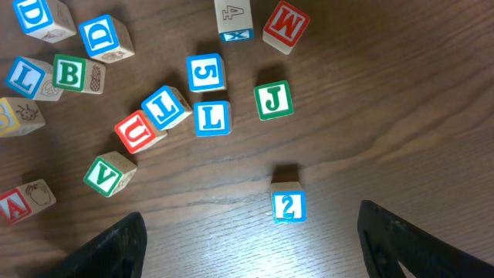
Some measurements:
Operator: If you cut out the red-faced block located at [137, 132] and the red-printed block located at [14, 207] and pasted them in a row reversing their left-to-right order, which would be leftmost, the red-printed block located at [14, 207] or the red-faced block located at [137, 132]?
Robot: the red-faced block
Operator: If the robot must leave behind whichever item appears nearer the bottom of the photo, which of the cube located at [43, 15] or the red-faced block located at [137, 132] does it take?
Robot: the cube
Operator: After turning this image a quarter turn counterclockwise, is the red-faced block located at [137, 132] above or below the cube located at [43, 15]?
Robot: above
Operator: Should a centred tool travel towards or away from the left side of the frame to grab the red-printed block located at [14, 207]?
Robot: towards
